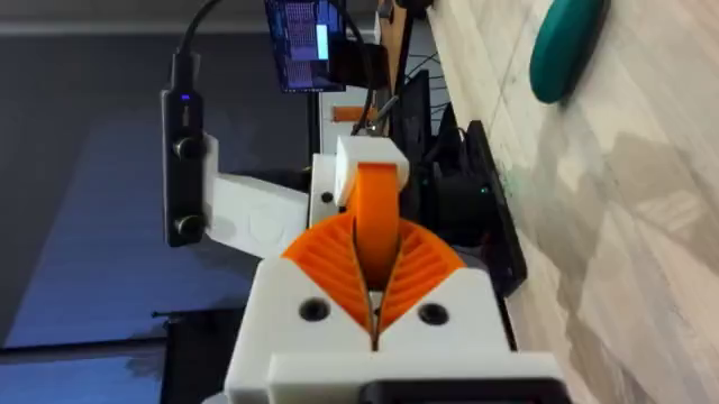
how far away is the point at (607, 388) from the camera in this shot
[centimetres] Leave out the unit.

28

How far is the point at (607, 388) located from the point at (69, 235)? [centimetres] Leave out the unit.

216

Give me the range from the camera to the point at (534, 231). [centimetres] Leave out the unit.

37

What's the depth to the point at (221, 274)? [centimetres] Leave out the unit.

187

